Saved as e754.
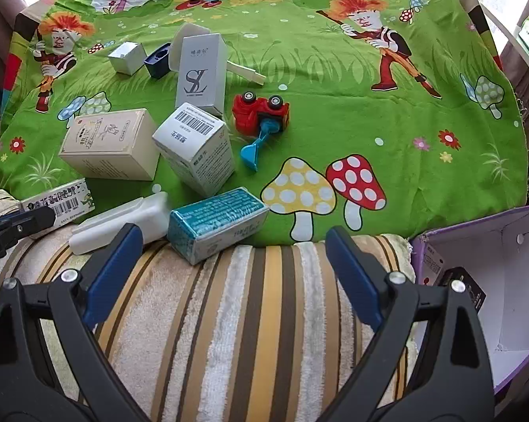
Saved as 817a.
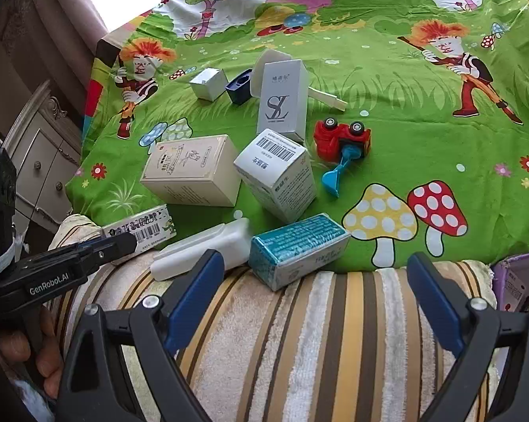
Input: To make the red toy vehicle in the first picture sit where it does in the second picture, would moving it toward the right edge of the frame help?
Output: Yes
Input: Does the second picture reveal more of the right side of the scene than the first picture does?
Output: No
